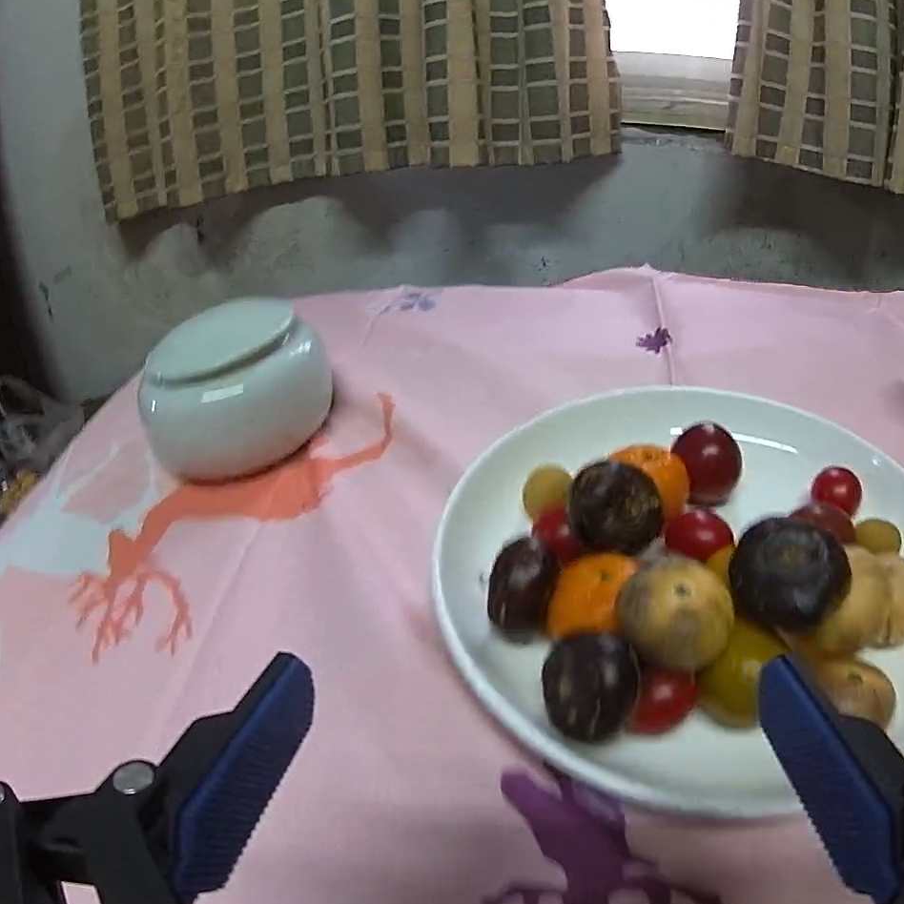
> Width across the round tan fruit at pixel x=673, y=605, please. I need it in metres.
approximately 0.037 m
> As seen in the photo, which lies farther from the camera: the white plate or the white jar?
the white jar
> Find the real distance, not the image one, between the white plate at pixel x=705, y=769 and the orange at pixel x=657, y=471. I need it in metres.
approximately 0.136 m
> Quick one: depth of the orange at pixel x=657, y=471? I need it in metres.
approximately 0.270 m
